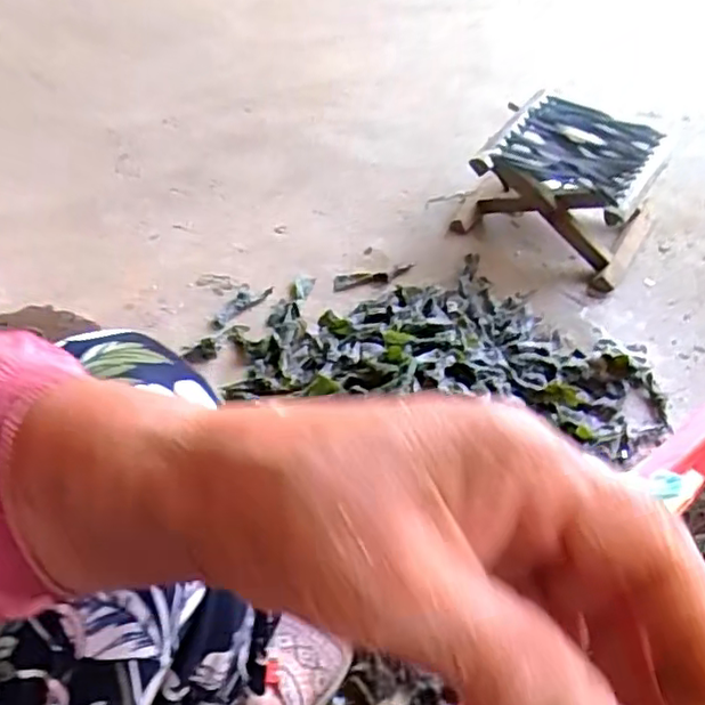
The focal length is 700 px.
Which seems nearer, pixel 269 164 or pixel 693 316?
pixel 693 316

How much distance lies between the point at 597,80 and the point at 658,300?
0.584m

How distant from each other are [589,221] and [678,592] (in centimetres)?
94.5

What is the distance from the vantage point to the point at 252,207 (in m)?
1.157

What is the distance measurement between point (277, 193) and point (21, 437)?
1001 mm

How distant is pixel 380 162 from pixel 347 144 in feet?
0.213

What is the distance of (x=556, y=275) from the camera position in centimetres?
102.7

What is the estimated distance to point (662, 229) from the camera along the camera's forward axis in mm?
1089

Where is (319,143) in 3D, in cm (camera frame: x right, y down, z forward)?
(-5.4, -34.6, 116.0)

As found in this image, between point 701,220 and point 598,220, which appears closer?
point 598,220

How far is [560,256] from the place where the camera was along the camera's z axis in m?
1.080

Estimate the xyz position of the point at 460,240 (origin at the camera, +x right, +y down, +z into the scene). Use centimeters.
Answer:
(16.3, -16.9, 105.8)

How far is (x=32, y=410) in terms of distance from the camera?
0.587 feet

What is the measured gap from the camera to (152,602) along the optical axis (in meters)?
0.276

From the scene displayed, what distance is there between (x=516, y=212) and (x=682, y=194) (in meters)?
0.329

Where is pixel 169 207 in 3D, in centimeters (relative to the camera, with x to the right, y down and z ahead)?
(-28.4, -22.6, 109.0)

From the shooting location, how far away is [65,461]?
166 millimetres

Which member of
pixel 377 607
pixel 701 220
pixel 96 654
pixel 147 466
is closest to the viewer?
pixel 377 607

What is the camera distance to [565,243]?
1.049 metres

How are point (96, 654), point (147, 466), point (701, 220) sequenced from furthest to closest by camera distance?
point (701, 220) → point (96, 654) → point (147, 466)

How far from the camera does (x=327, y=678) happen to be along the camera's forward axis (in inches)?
22.49

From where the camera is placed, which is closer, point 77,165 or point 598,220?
point 598,220

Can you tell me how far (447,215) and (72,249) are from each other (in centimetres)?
57.6
